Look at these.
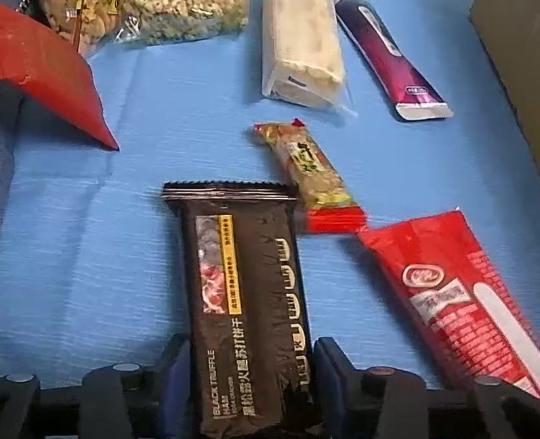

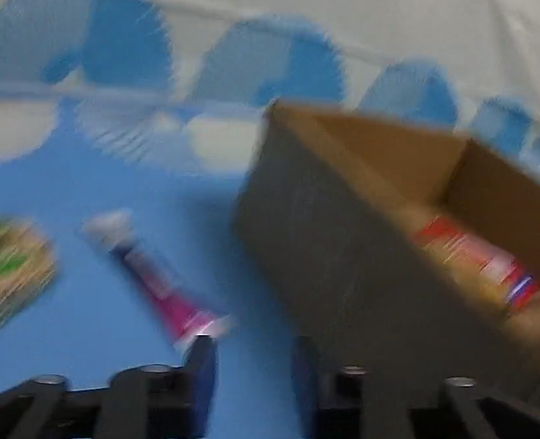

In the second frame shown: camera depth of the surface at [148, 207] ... 46.5 centimeters.
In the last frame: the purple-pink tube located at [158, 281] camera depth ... 36.1 centimeters.
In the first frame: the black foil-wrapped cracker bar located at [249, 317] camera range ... 15.4 centimeters.
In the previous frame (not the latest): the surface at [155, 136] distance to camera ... 22.6 centimeters.
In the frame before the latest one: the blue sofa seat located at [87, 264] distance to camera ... 18.0 centimeters.
